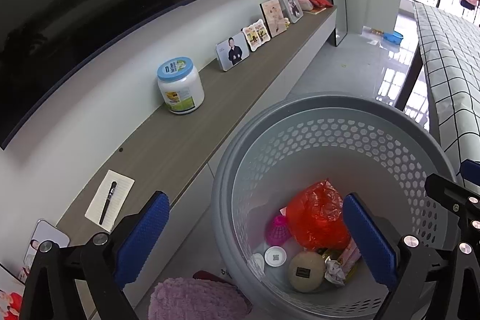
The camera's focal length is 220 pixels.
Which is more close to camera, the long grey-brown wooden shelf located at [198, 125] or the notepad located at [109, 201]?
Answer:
The notepad
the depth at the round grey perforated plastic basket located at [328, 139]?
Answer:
30.7 centimetres
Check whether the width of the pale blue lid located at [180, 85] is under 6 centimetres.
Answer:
No
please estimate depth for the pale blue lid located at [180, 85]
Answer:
65.3 centimetres
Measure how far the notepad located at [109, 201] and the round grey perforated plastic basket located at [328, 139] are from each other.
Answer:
60.1 centimetres
